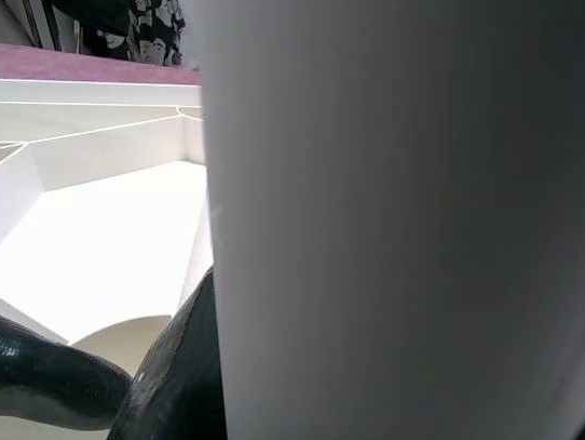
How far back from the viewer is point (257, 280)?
0.05 meters

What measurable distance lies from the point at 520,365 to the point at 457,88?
3.4 cm

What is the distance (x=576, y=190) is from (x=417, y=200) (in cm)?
1.5

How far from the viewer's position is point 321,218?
0.151 ft

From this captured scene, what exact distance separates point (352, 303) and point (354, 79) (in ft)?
0.08

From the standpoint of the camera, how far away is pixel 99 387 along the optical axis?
110 mm

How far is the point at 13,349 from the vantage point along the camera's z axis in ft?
0.33

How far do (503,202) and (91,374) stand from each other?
0.346ft

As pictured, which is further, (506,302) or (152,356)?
(152,356)

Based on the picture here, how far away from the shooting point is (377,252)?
0.05 m

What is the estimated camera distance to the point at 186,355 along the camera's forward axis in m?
0.07

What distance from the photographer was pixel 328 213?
0.04 metres

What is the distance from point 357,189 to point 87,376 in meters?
0.10

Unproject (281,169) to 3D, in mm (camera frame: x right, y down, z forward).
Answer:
(-1, -5, 45)

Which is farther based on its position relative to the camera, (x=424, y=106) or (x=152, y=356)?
(x=152, y=356)

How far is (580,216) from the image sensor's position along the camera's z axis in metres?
0.04

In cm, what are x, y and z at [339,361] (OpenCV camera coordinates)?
(0.6, 1.7, 5.3)

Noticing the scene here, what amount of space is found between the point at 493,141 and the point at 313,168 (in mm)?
17

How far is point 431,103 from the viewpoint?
0.04 metres

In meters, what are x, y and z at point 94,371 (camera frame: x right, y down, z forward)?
(-0.050, 0.038, 0.110)

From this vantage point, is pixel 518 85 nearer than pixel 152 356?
Yes
